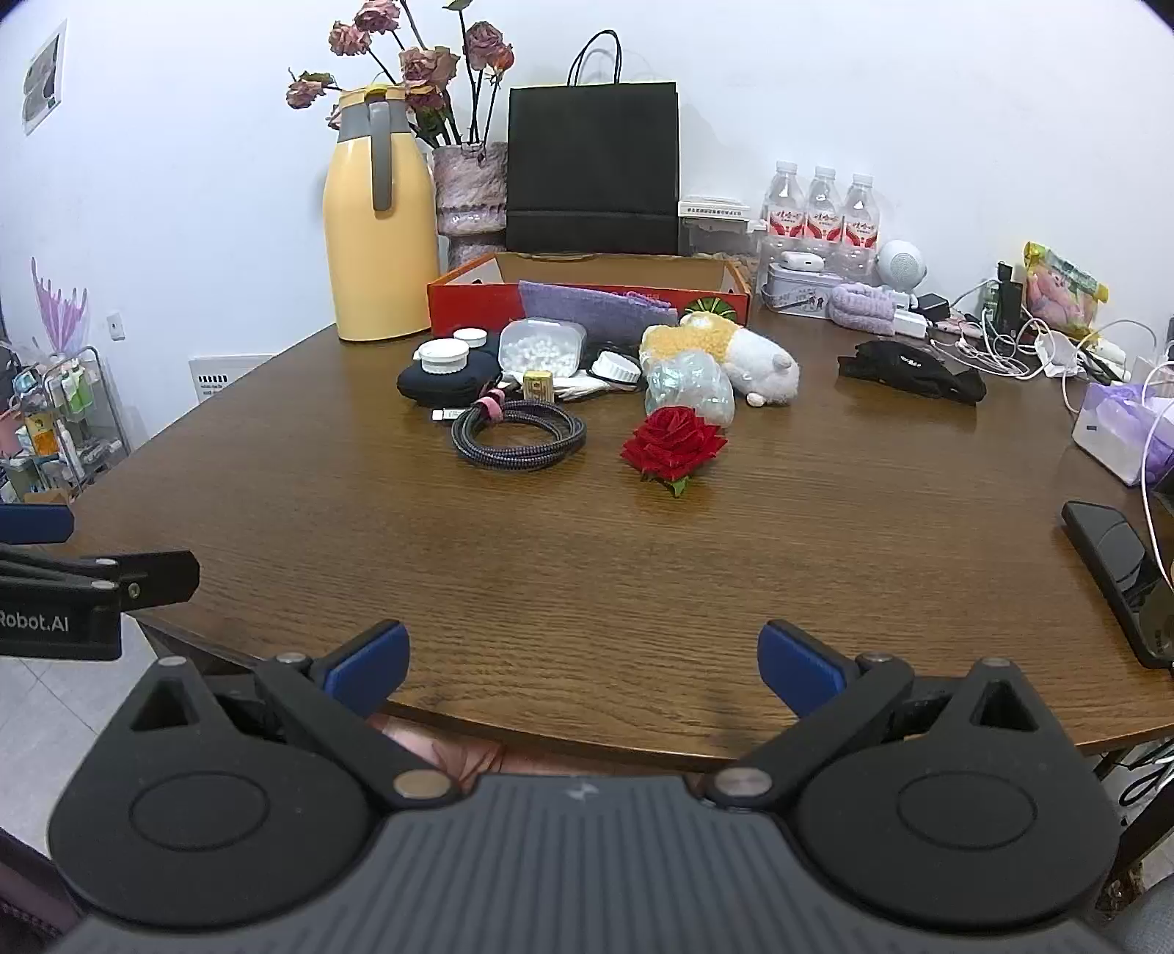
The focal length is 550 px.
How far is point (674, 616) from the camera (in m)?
0.242
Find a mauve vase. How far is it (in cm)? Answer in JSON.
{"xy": [470, 173], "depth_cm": 70.0}
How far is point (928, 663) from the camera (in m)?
0.207
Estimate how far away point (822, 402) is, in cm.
44.1
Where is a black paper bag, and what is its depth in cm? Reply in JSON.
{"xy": [593, 166], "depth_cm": 67.7}
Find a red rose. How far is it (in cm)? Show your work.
Pixel: (674, 442)
Endpoints: (648, 475), (698, 415)
Size in pixels = √((698 - 648)² + (475 - 415)²) = 78 px
Real size ≈ 4.8 cm
Distance = focal length · real size / size in pixels = 550 · 4.8 / 78 = 33.8 cm
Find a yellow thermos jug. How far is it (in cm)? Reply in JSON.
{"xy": [376, 200], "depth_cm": 49.6}
